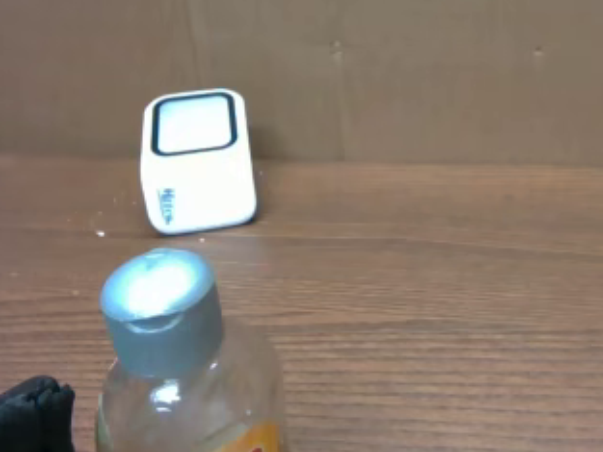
What's the range from the camera to the spot at (397, 414) (centimeters)? About 34.1 centimeters.
Which of these is closer to the viewer: the spot at (461, 343) or the spot at (380, 177)? The spot at (461, 343).
Is the spot at (382, 102) set back farther from the camera than the spot at (178, 301)? (Y/N) Y.
